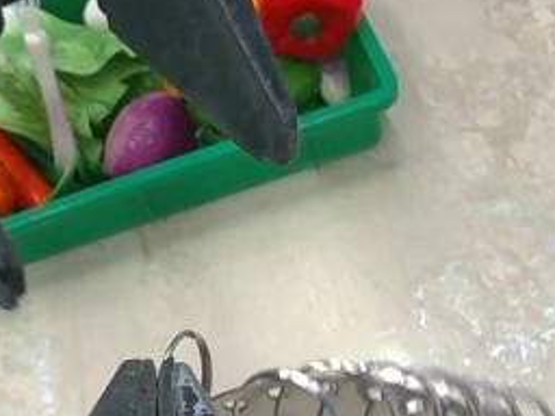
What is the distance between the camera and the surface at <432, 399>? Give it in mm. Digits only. 514
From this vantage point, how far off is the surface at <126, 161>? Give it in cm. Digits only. 58.4
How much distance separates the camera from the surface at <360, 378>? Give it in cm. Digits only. 52.8
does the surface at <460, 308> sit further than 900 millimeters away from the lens no
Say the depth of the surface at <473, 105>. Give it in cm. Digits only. 63.6
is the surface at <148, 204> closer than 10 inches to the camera no
